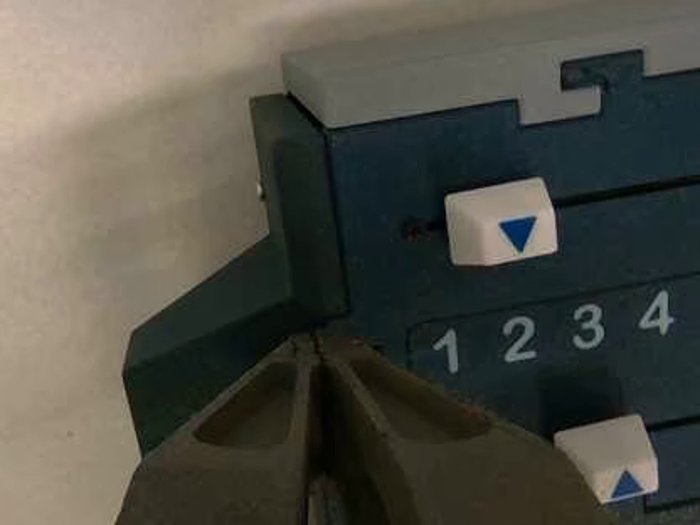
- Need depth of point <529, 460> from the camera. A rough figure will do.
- About 9 cm
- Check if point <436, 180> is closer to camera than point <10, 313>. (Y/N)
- Y
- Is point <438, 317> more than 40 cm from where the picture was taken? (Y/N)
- N
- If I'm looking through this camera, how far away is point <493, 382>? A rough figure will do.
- About 16 cm
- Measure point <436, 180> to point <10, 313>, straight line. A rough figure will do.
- About 15 cm
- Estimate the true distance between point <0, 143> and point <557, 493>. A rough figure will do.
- About 18 cm
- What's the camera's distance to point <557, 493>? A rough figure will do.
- About 8 cm
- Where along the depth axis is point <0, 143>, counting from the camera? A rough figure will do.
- About 20 cm
